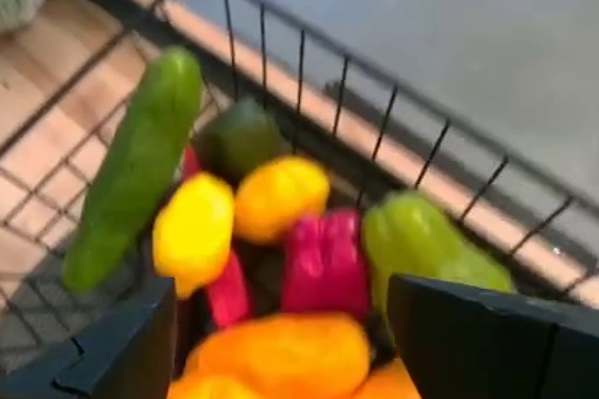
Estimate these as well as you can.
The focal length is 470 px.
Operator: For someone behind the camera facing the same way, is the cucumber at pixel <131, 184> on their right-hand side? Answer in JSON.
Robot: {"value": "no"}
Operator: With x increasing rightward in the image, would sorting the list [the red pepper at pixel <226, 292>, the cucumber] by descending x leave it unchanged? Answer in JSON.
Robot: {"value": "yes"}
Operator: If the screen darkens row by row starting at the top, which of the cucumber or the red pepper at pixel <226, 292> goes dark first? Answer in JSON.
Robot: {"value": "the cucumber"}
